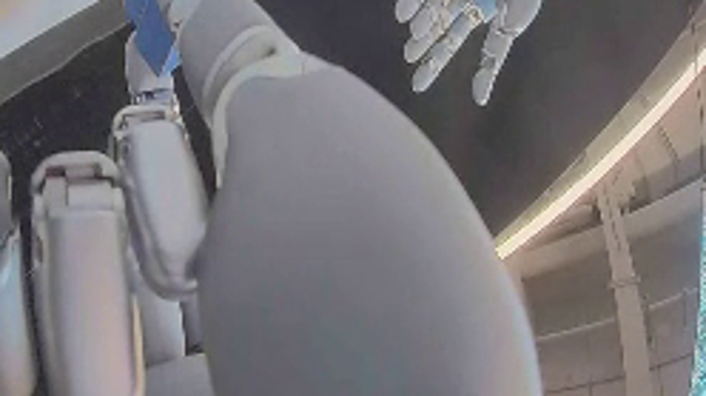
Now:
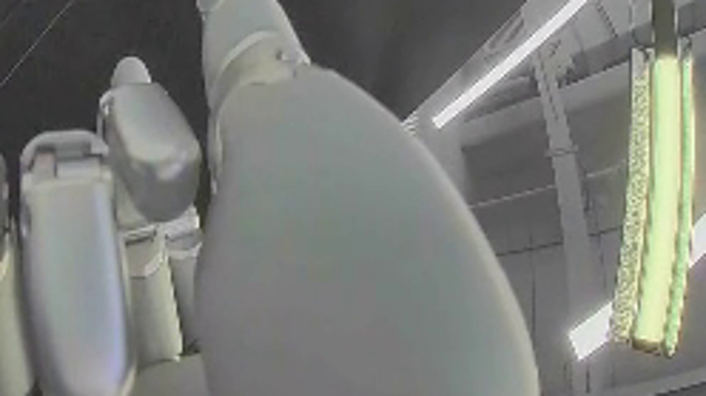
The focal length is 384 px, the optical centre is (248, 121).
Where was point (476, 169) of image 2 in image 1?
[536, 300]
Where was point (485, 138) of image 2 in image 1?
[546, 268]
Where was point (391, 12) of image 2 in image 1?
[470, 151]
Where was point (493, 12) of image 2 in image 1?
[565, 150]
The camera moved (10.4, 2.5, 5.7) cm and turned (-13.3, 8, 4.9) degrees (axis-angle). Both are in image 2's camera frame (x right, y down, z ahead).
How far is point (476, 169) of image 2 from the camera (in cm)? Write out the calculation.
Same point in image 1: (536, 300)
Lens distortion: too large to triangulate
Estimated depth ≈ 287.4 cm
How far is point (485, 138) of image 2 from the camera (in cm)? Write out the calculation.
Same point in image 1: (546, 268)
Lens distortion: too large to triangulate
Estimated depth ≈ 291.8 cm
